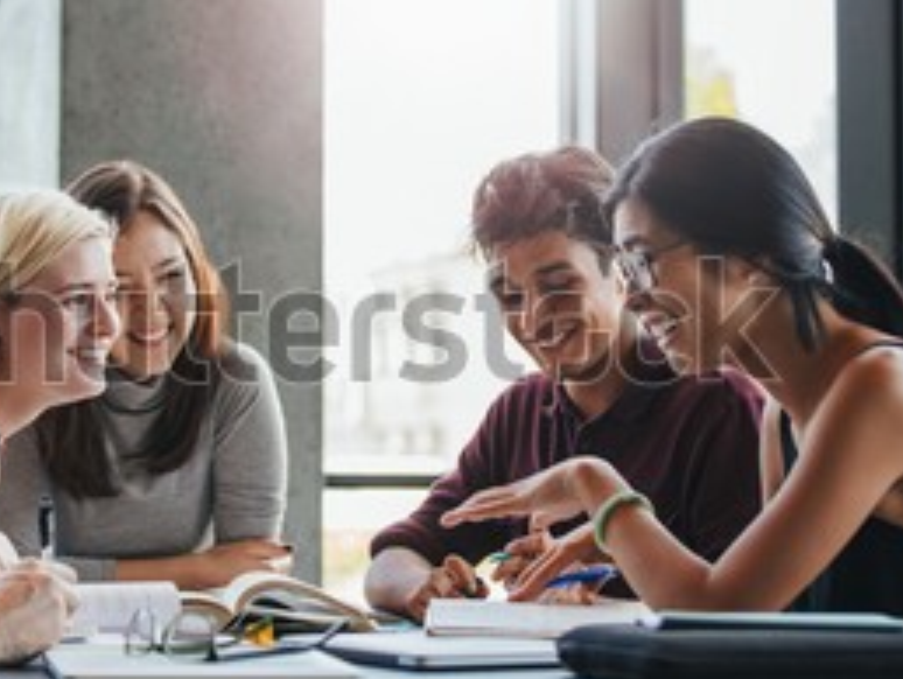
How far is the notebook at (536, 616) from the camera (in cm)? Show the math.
Edge pixels: (424, 614), (647, 617)
Physical span ≈ 23.7 cm
Span in pixels = √((647 - 424)² + (617 - 614)²) = 223 px
Focal length ≈ 1990 px
Depth = focal length × physical span / span in pixels = 1990 × 23.7 / 223 = 211.5 cm
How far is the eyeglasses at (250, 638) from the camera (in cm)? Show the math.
Edge pixels: (126, 642), (344, 630)
Physical span ≈ 20.5 cm
Span in pixels = √((344 - 126)² + (642 - 630)²) = 218 px
Depth = focal length × physical span / span in pixels = 1990 × 20.5 / 218 = 187.1 cm
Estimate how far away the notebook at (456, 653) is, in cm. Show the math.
Edge pixels: (327, 650), (556, 650)
Physical span ≈ 21.0 cm
Span in pixels = 556 - 327 = 229 px
Depth = focal length × physical span / span in pixels = 1990 × 21.0 / 229 = 182.5 cm
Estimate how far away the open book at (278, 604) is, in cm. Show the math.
Edge pixels: (181, 596), (371, 612)
Physical span ≈ 22.4 cm
Span in pixels = √((371 - 181)² + (612 - 596)²) = 191 px
Depth = focal length × physical span / span in pixels = 1990 × 22.4 / 191 = 233.4 cm
